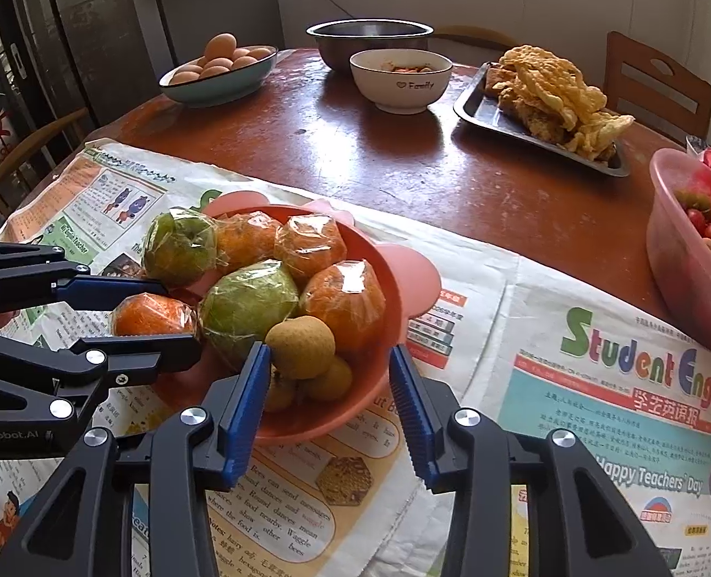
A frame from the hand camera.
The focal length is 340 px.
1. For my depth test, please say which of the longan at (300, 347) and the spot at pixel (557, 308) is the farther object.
Between the spot at pixel (557, 308) and the longan at (300, 347), the one that lies farther from the camera is the spot at pixel (557, 308).
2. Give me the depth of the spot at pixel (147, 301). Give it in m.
Measured from the camera, the spot at pixel (147, 301) is 0.130 m away.
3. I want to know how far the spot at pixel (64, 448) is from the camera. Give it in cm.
The spot at pixel (64, 448) sits 6.1 cm from the camera.
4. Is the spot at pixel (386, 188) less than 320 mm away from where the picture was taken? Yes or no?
yes
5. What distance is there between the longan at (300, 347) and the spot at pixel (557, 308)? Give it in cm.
The spot at pixel (557, 308) lies at a distance from the longan at (300, 347) of about 15.2 cm.
